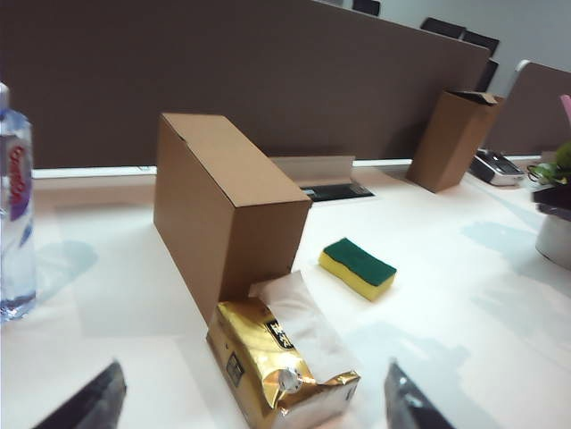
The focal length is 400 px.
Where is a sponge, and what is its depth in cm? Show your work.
Location: (359, 266)
Endpoints: (324, 248), (388, 288)
Span in the image = sqrt((388 - 324)^2 + (288 - 248)^2) = 75 px
Real span: about 11.2 cm
Depth = focal length * real span / span in the image = 400 * 11.2 / 75 = 59.7 cm
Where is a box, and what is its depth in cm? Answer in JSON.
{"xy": [224, 206], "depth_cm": 39.5}
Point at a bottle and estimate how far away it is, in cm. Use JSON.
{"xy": [16, 206], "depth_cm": 35.3}
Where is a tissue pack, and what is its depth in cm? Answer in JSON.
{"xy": [277, 366], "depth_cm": 37.1}
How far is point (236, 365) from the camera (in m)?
0.389
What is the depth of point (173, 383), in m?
0.398
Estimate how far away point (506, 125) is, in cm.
138.1
